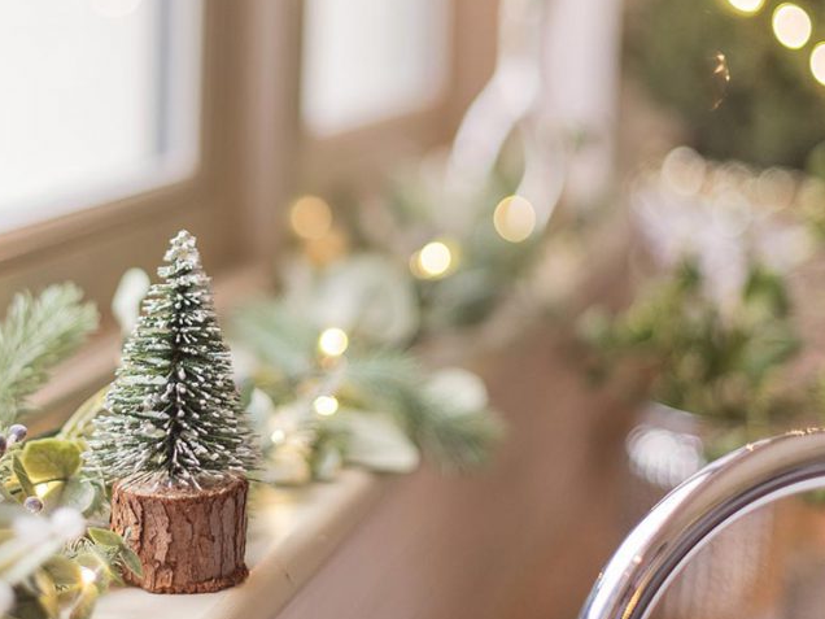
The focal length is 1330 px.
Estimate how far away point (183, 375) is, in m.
0.537
